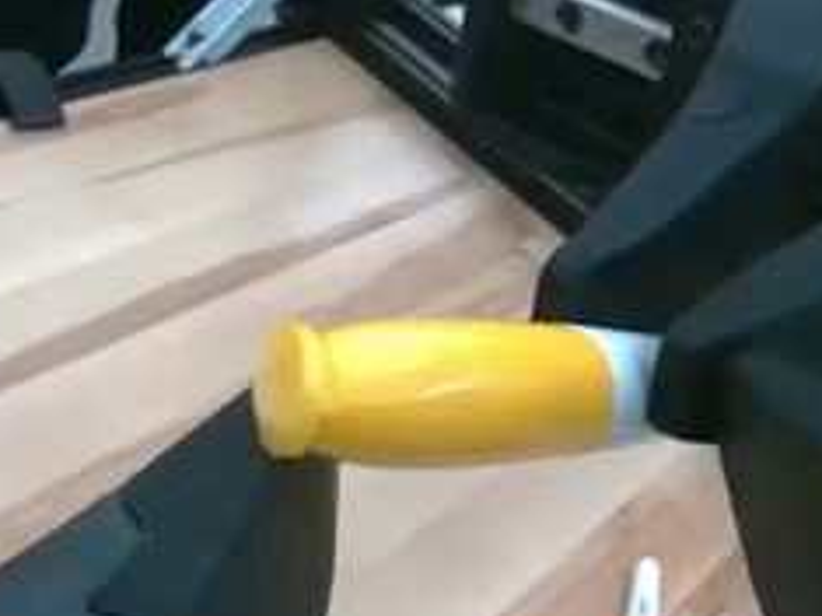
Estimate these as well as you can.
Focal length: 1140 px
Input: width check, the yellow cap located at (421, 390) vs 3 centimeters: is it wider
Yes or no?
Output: no
